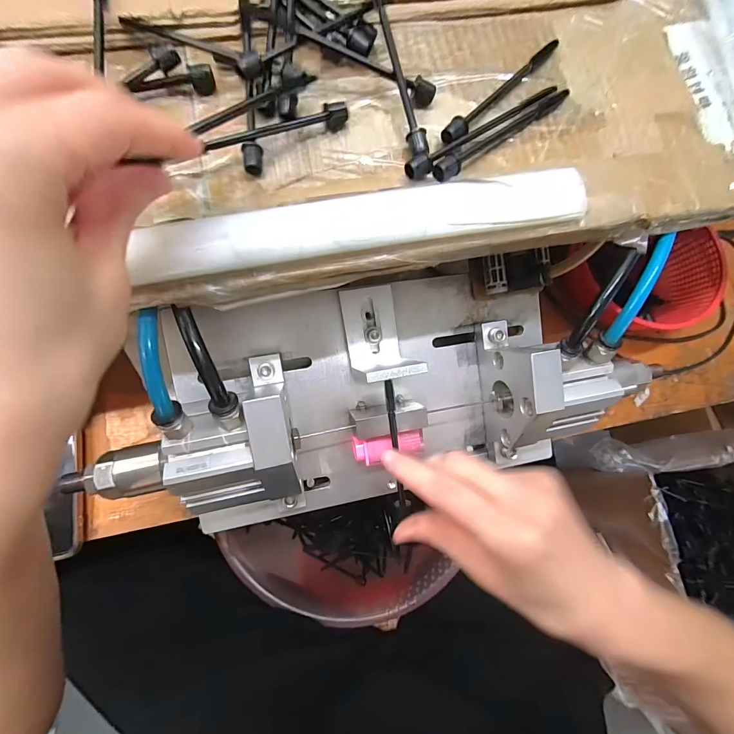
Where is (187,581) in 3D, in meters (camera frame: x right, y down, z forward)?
(-0.207, 0.246, 0.414)

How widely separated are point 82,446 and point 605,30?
0.450 metres

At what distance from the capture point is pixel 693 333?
354 mm

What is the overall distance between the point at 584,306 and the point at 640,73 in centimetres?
17.8

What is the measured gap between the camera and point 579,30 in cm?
21.8

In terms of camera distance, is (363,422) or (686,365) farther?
(686,365)

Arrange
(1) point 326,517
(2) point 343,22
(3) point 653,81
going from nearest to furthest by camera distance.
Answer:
(2) point 343,22 < (3) point 653,81 < (1) point 326,517

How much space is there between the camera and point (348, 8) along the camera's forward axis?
195mm

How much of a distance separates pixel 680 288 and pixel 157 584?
0.623m

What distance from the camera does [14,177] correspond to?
0.083 meters

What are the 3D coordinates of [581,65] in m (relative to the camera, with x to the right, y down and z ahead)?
(0.128, -0.180, 0.215)

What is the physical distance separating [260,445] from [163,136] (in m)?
0.138

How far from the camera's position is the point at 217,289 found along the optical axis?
0.574 feet

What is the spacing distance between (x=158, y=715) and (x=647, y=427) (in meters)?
1.116

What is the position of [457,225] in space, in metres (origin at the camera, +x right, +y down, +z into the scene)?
(0.045, -0.070, 0.178)

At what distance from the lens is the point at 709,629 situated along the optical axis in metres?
0.223

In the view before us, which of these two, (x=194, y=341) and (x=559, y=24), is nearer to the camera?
(x=194, y=341)

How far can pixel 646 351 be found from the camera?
0.346m

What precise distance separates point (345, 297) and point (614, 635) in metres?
0.240

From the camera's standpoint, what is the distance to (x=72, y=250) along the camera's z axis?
0.335ft

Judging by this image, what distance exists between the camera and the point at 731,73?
218 millimetres

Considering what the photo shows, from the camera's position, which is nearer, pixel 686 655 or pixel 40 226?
pixel 40 226

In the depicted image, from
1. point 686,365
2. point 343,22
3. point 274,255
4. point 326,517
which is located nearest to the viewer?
point 274,255
